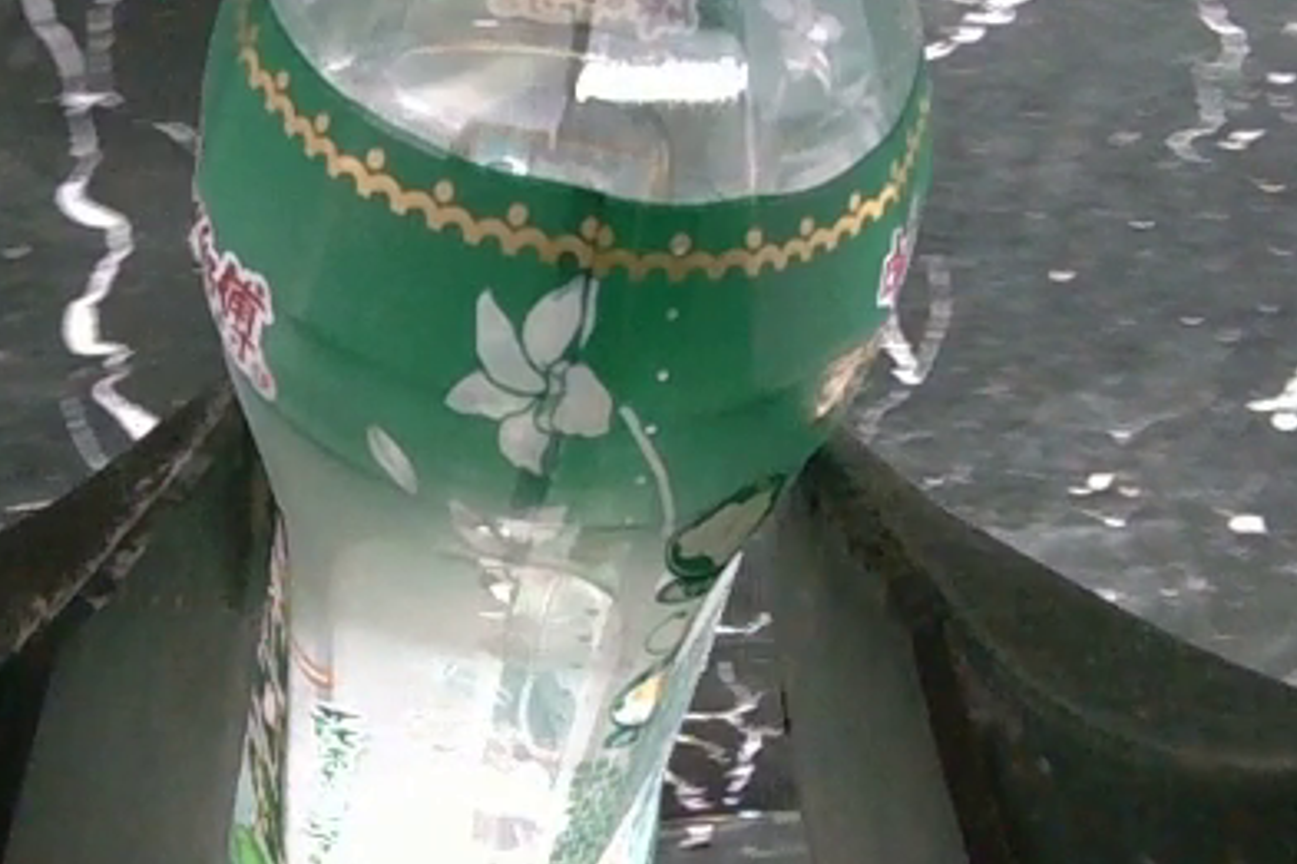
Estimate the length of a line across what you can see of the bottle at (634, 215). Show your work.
Physical size ~ 5.4 cm
Edges: (197, 211), (914, 218)
Apparent size = sqrt((914 - 197)**2 + (218 - 211)**2) = 717 px
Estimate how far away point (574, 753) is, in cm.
13.3
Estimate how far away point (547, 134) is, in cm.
9.4
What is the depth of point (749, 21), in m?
0.095
